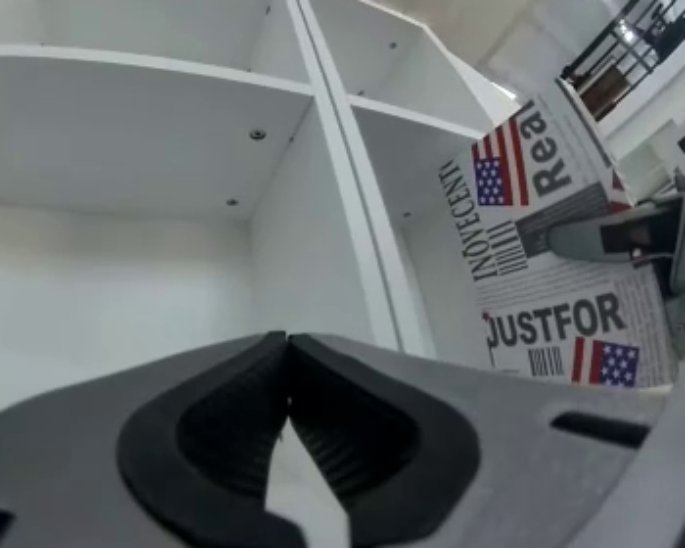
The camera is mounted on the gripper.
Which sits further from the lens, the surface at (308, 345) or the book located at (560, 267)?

book located at (560, 267)

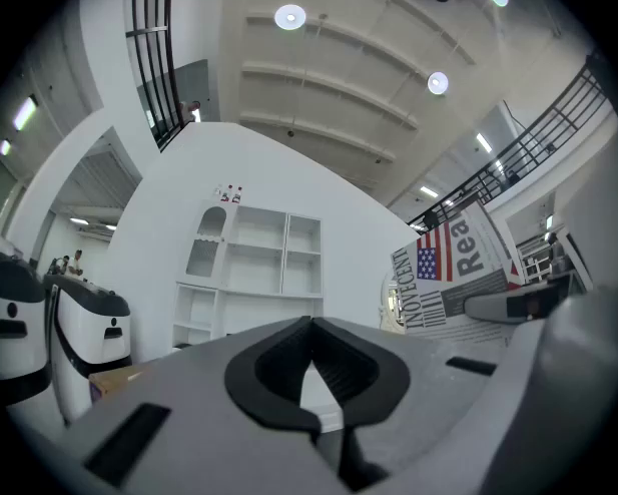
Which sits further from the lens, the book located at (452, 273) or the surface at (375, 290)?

surface at (375, 290)

